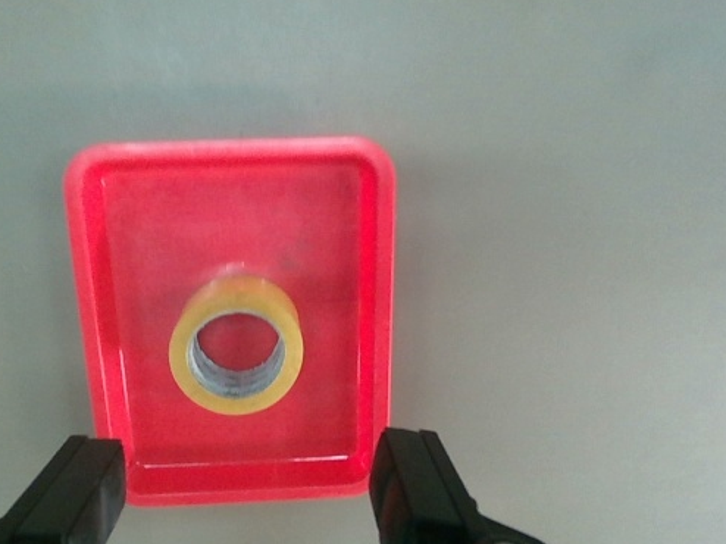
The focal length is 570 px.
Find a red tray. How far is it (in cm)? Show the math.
Location: (172, 218)
Edge pixels: (83, 325), (390, 317)
Size in the image = sqrt((390 - 83)^2 + (325 - 317)^2) = 307 px
Physical size ≈ 26.3 cm
Depth = focal length * physical size / size in the image = 570 * 26.3 / 307 = 48.8 cm
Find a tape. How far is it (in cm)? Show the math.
Location: (224, 390)
Edge pixels: (236, 277), (236, 413)
Size in the image = 413 - 277 = 136 px
Physical size ≈ 11.6 cm
Depth = focal length * physical size / size in the image = 570 * 11.6 / 136 = 48.6 cm
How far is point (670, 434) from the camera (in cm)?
56.6
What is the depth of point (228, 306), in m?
0.46
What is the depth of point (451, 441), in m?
0.56
